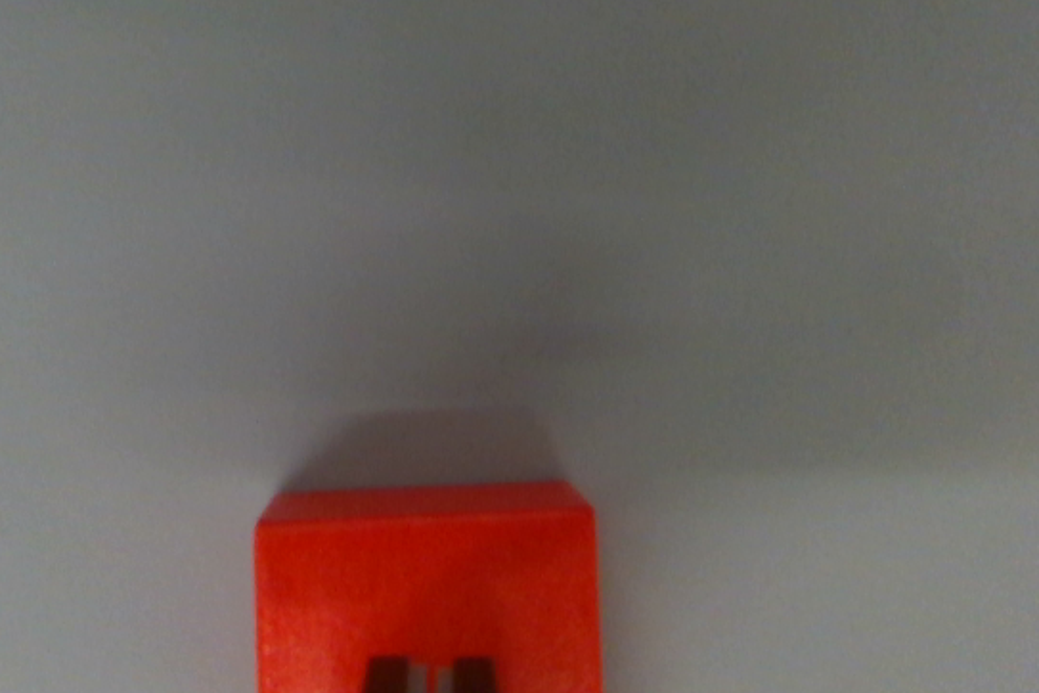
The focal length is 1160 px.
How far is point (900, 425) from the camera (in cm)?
16.9
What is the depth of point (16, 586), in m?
0.164
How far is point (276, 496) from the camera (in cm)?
16.5
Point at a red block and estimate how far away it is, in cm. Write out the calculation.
Location: (429, 575)
Edges: (259, 614), (597, 614)
Span in the image = 597 - 259 = 338 px
Actual span ≈ 4.3 cm
Depth = focal length · actual span / span in the image = 1160 · 4.3 / 338 = 14.8 cm
